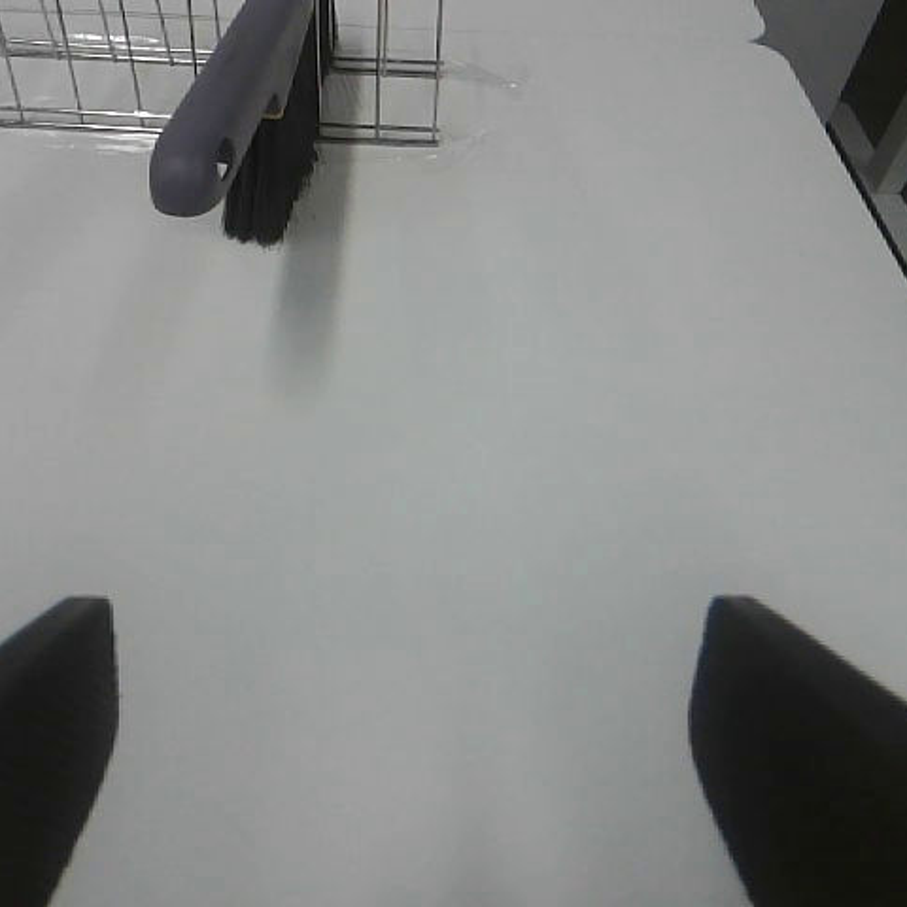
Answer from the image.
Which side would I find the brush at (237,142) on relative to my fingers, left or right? left
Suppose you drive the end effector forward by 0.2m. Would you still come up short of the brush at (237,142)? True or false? true
